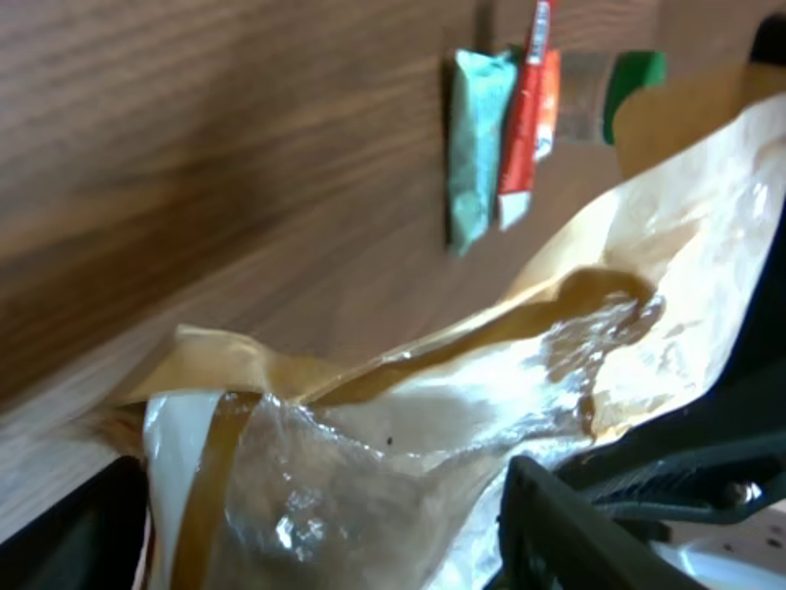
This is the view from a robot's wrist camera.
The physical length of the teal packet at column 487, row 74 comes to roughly 11.5 centimetres.
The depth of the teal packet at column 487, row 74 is 30.3 centimetres.
